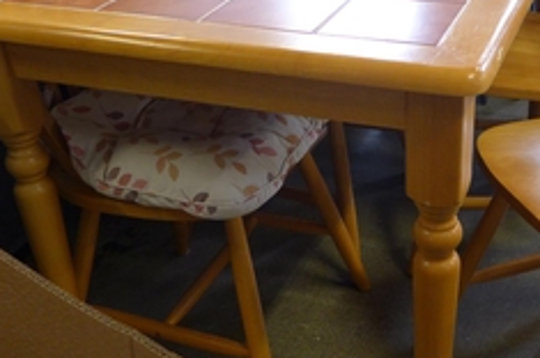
Prompt: Less than 0.87 meters from the camera: is that where the floral cushion near <182, 150> is? Write 1 for yes and 0 for no.
Response: 0

Prompt: Give the depth of pixel <180, 242> relative to the camera. Round it.
Response: I'd say 2.4 meters.

Prompt: Give an estimate of the distance between the floral cushion near <182, 150> and pixel <375, 228>. Round it.
Response: I get 0.7 meters.

Prompt: Need depth of pixel <375, 228> from the camera. Round it.
Response: That's 2.5 meters.

Prompt: What's the depth to pixel <8, 322>? Round it.
Response: 1.3 meters or so.

